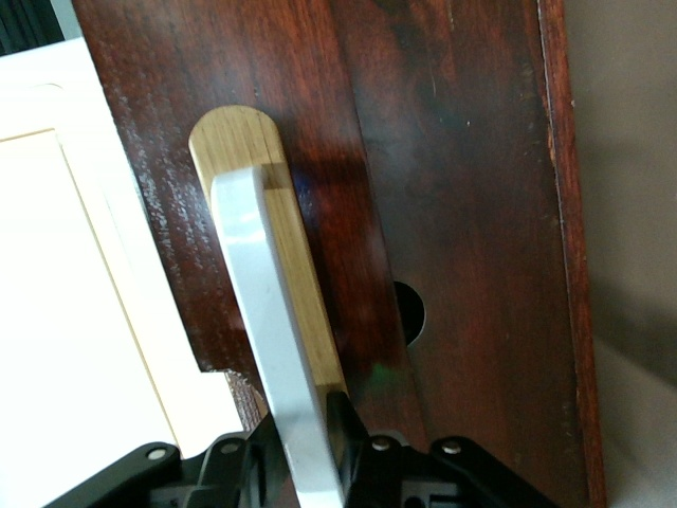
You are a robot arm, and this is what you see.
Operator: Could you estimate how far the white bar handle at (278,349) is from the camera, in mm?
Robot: Looks like 119 mm.
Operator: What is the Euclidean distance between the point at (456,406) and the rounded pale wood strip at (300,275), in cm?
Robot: Somewhere around 15.4 cm.
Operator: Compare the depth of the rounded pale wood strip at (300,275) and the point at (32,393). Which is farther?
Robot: That's the point at (32,393).
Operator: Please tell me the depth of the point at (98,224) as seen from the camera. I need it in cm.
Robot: Close to 20.8 cm.
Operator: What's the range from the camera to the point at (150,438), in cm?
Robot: 24.1 cm, roughly.
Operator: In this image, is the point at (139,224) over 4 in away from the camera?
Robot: yes
